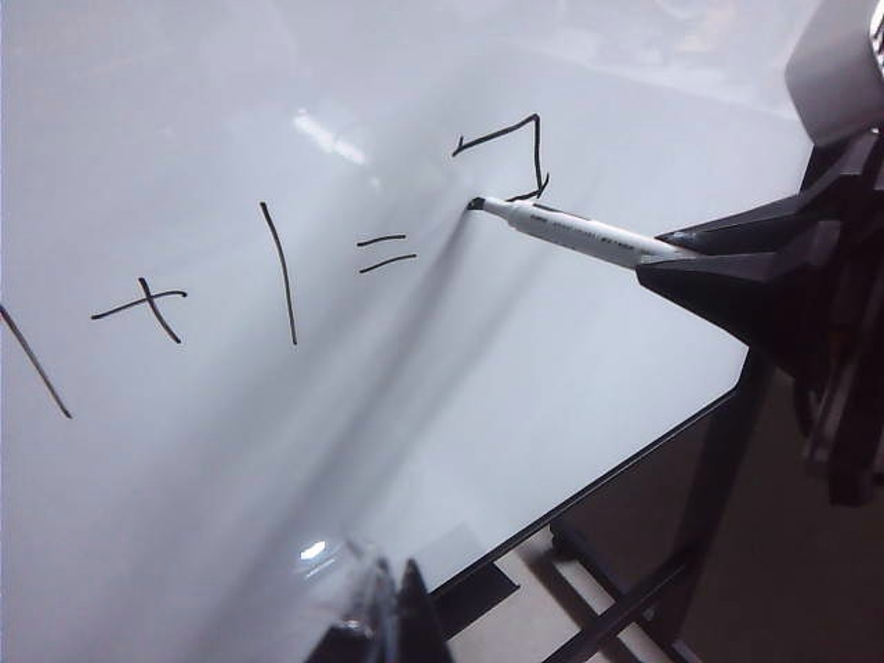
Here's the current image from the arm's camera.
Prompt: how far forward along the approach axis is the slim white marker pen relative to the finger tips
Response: 7.5 inches.

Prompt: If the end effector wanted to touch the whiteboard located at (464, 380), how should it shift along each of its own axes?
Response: Right: 0.5 inches, then down: 5.1 inches, then forward: 9.9 inches.

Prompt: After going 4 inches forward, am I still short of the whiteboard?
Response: Yes.

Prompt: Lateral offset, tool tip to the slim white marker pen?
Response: Right: 3.1 inches.

